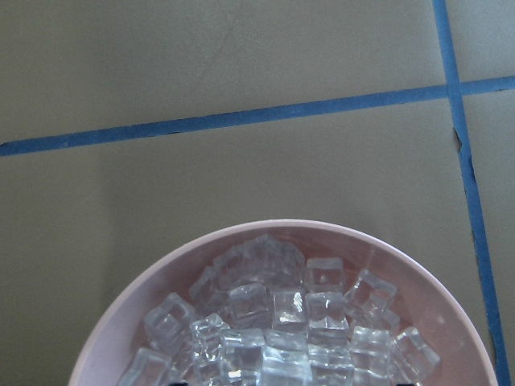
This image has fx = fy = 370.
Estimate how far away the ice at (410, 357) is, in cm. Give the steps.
Real span ≈ 2.6 cm
Edges: (392, 373), (427, 344)
Span in the image = sqrt((427 - 392)^2 + (373 - 344)^2) = 45 px
Depth = focal length * real span / span in the image = 370 * 2.6 / 45 = 21.4 cm
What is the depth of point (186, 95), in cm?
27.5
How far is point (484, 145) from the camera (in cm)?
28.2
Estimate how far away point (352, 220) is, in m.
0.27
